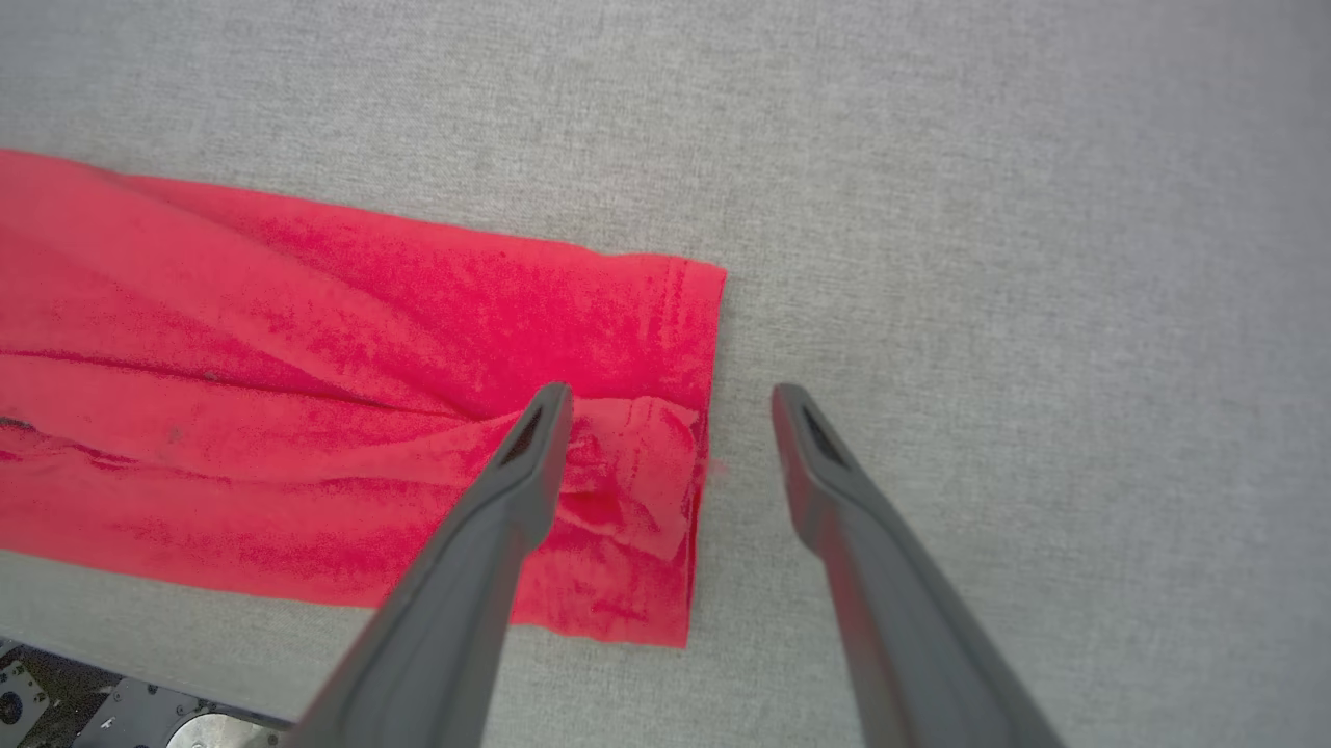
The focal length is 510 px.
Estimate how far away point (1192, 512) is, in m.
0.161
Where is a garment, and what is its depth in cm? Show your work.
Position in the image: (279, 354)
Edge pixels: (310, 600), (372, 213)
Size in pixels = sqrt((372 - 310)^2 + (600 - 213)^2) = 392 px
Actual size: about 12.7 cm
Distance from the camera = focal length * actual size / size in pixels = 510 * 12.7 / 392 = 16.5 cm
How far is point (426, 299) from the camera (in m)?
0.160
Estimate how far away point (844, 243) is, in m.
0.167
